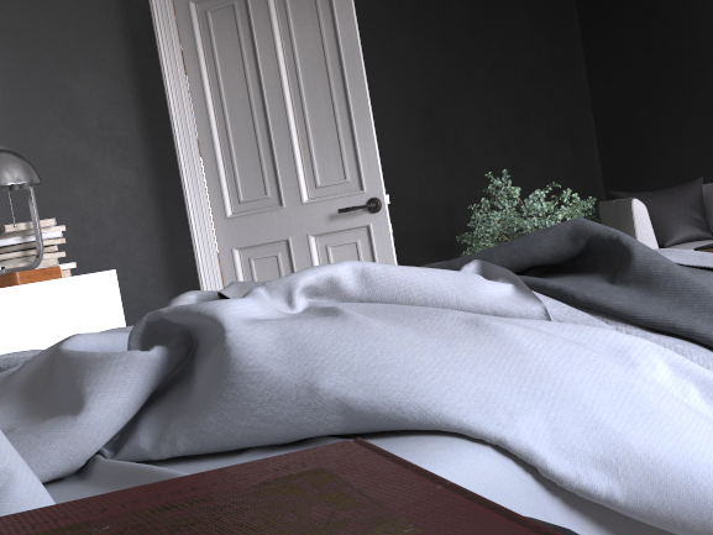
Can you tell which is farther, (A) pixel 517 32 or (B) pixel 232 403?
(A) pixel 517 32

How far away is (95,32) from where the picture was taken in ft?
18.4

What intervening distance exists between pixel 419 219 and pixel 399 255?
0.33 metres

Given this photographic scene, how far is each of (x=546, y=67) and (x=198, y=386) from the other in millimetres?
7357

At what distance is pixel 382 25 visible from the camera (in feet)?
23.6

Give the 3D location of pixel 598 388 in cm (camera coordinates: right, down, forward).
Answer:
(35, 17, 158)

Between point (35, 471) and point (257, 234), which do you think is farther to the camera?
point (257, 234)

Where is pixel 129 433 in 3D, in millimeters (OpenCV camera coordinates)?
(-329, 240, 1575)

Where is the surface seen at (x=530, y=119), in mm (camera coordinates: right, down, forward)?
(1305, -1108, 8270)

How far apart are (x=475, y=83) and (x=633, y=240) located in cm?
597

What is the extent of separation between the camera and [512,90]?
8.13m

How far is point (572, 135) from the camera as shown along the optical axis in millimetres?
8650

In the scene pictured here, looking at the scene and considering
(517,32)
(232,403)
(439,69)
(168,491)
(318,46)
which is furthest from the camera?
(517,32)

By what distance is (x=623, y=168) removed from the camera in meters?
8.76

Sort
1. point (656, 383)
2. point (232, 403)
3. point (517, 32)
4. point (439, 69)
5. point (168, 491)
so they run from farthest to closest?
point (517, 32) → point (439, 69) → point (656, 383) → point (232, 403) → point (168, 491)

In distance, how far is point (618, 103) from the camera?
28.6 ft

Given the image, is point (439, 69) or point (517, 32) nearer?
point (439, 69)

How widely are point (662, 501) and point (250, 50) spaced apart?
182 inches

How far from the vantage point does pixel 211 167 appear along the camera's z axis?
235 inches

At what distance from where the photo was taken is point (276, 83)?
5723 millimetres

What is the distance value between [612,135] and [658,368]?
291 inches

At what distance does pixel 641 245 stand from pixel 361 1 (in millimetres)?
5363

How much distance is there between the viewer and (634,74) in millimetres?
8591
